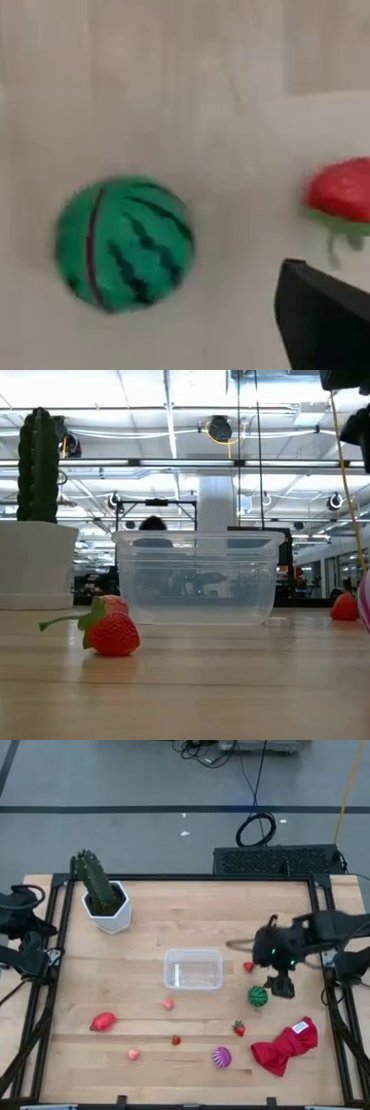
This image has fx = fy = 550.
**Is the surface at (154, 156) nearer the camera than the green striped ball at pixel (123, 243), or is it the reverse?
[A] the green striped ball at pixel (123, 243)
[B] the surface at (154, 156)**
[A] the green striped ball at pixel (123, 243)

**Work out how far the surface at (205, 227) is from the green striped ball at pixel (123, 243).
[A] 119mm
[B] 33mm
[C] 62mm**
[C] 62mm

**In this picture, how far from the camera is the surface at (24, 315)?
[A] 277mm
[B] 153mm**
[A] 277mm

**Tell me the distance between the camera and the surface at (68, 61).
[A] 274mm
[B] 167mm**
[A] 274mm

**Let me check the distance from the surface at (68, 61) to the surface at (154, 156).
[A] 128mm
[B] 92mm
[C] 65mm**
[C] 65mm

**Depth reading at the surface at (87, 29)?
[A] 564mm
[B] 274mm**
[B] 274mm

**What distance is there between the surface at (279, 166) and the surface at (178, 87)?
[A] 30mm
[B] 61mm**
[B] 61mm

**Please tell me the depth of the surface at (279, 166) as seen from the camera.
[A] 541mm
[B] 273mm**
[B] 273mm

